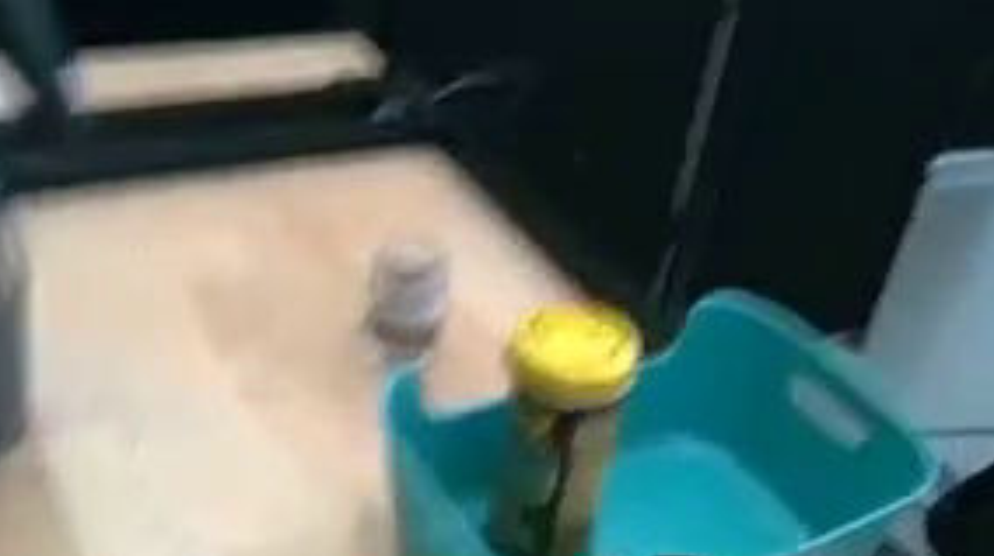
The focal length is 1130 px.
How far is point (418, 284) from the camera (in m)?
0.558
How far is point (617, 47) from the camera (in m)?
1.541
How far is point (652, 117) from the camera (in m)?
1.639
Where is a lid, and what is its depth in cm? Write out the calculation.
Pixel: (575, 344)
Opposite edges: (509, 356), (638, 356)
Size in pixels = 638 - 509 = 129 px
Physical size ≈ 4.8 cm
Distance = focal length · physical size / size in pixels = 1130 · 4.8 / 129 = 42.0 cm
